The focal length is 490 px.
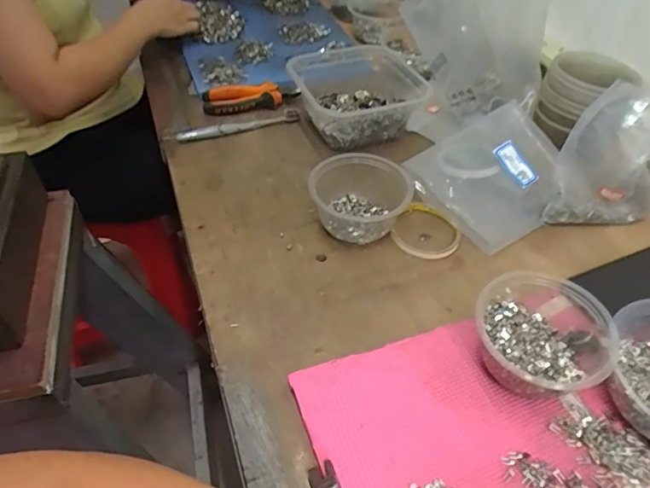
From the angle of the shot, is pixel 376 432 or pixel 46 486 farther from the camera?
pixel 376 432

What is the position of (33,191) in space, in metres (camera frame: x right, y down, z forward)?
(-0.345, -0.062, 0.584)

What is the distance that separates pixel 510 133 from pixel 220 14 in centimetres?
58.4

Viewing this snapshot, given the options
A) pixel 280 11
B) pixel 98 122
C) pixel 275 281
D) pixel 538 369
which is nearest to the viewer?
pixel 538 369

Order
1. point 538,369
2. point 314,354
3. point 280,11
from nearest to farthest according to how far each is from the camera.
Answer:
point 538,369
point 314,354
point 280,11

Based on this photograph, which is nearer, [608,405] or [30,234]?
[608,405]

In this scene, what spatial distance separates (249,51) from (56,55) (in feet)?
0.988

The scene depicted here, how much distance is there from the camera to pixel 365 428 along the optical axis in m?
0.413

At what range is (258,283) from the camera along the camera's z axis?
531 millimetres

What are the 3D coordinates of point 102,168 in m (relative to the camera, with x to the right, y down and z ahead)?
(-0.407, -0.138, 0.902)

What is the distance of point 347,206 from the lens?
0.601 m

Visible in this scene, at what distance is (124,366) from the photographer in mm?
1033

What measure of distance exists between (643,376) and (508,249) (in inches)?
7.42

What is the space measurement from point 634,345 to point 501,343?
0.466 feet

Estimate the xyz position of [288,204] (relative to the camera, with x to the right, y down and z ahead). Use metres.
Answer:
(-0.045, -0.050, 0.616)

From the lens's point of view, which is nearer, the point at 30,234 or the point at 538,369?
the point at 538,369

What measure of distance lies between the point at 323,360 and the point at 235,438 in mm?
105

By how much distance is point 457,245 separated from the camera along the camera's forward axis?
56.9cm

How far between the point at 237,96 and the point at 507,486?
60.3 centimetres

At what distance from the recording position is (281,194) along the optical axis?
0.628 metres

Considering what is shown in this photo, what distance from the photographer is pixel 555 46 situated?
2.527 feet

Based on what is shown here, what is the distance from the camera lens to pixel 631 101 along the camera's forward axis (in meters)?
0.532

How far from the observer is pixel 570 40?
78.6 cm
